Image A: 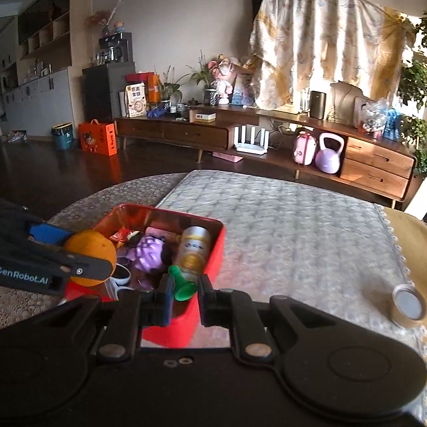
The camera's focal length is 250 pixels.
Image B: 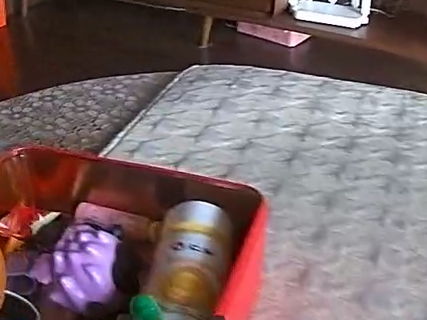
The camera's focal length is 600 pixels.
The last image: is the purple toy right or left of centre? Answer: left
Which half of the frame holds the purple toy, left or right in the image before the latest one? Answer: left
